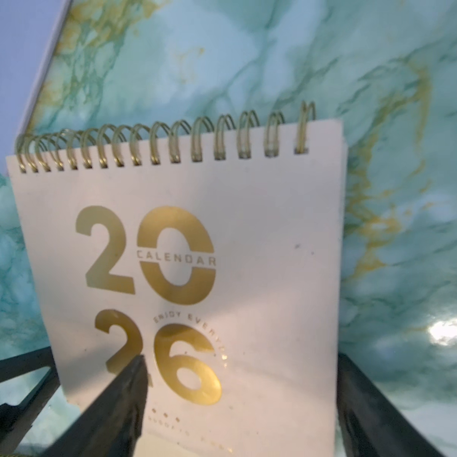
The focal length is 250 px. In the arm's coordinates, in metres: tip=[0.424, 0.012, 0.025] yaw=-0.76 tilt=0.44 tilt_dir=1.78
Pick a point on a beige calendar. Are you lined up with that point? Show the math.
Beige calendar: pixel (181, 222)
Spot straight below the gripper: (240, 357)
Offset right in the picture ≈ -0.024 m
Offset up in the picture ≈ 0.049 m
Picture right, in the arm's axes = (cos(yaw), sin(yaw)) = (cos(-0.76), sin(-0.76)) = (0.725, -0.689)
Picture up, in the arm's axes = (-sin(yaw), cos(yaw)) = (0.689, 0.725)
Move = offset right × picture right + offset up × picture up = -0.024 × (0.725, -0.689) + 0.049 × (0.689, 0.725) = (0.016, 0.052) m
Target = tip + move = (0.424, 0.012) + (0.016, 0.052) = (0.440, 0.064) m
Length of the move = √(0.016² + 0.052²) = 0.054 m
Lined up (within 0.02 m)? 0.054 ≥ 0.02, so no
